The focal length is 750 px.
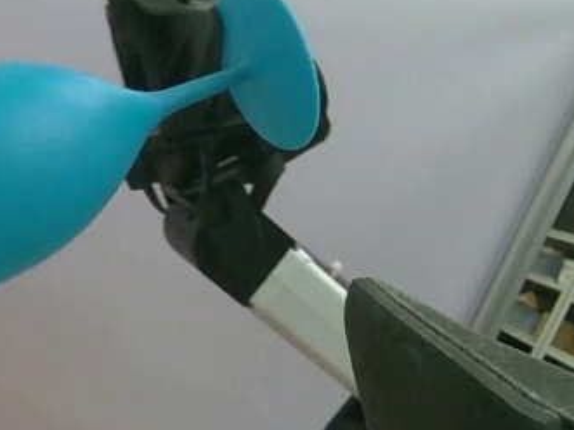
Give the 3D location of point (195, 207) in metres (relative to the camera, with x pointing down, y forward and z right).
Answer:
(-0.005, 0.481, -0.060)

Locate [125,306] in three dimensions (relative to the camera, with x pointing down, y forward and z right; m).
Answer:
(0.107, 0.865, -0.190)

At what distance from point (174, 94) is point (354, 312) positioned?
172mm

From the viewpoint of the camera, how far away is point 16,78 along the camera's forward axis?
0.827ft

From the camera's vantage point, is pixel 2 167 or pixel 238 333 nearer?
pixel 2 167

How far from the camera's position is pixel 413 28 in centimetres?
89.8

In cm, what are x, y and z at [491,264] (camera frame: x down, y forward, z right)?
(5.8, 97.1, 23.7)

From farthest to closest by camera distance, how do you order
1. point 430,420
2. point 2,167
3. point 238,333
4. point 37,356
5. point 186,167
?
point 238,333 → point 37,356 → point 186,167 → point 2,167 → point 430,420

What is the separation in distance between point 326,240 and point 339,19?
0.832ft

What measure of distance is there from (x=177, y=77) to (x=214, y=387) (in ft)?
1.971

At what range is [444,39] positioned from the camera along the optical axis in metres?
0.910

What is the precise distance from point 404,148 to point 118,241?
35.1 centimetres

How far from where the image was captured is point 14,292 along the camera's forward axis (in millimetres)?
824

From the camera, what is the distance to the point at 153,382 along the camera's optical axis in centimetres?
88.9

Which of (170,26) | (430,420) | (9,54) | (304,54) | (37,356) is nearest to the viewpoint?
(430,420)

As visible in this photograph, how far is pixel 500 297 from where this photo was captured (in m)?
0.962

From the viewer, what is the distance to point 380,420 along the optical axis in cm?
13.3

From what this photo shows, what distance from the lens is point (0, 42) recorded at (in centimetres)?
77.5

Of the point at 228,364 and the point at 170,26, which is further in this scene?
the point at 228,364

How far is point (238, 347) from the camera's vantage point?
0.914m

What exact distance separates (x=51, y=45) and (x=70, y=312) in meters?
0.307

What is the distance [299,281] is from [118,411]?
0.459 m

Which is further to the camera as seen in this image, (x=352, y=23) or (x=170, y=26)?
(x=352, y=23)
